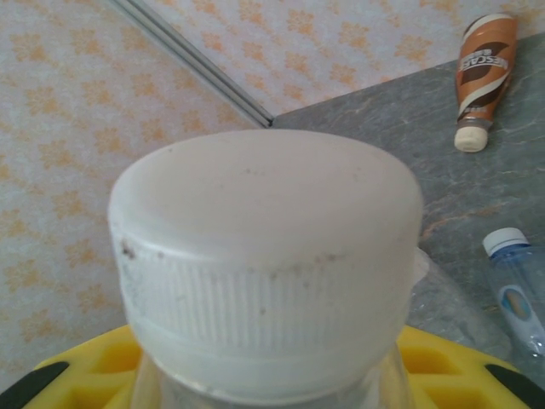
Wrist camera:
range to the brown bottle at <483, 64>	37.9 cm.
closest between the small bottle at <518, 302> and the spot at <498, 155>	The small bottle at <518, 302>.
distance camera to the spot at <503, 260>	29.2 cm.
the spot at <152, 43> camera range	70.3 cm.
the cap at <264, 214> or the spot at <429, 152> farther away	The spot at <429, 152>.
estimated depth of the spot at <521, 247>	28.2 cm.
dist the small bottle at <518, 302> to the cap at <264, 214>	33.5 cm.
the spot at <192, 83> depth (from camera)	76.0 cm.
